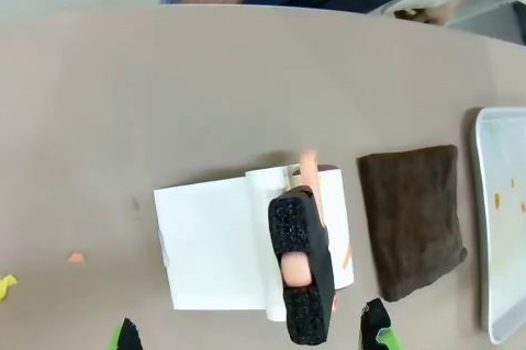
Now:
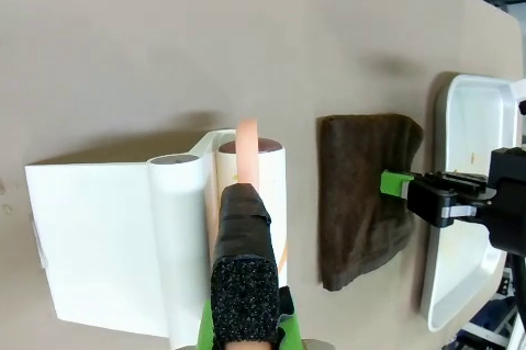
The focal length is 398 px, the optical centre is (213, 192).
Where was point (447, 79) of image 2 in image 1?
[475, 113]
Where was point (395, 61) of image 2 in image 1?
[426, 105]
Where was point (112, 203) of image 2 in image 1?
[221, 207]
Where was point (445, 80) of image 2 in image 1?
[474, 115]
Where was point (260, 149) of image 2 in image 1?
[319, 170]
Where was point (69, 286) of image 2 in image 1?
[185, 279]
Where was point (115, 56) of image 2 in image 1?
[213, 114]
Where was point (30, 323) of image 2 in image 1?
[151, 313]
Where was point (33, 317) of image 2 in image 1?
[154, 308]
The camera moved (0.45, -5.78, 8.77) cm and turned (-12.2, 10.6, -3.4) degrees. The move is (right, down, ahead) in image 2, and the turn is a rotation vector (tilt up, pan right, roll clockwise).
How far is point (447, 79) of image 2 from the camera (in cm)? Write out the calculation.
In image 1: (475, 113)
Lens distortion: too large to triangulate
Depth by eye ~ 44.1 cm
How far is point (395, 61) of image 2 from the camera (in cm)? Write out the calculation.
In image 1: (426, 105)
Lens distortion: too large to triangulate
Depth by eye ~ 37.6 cm
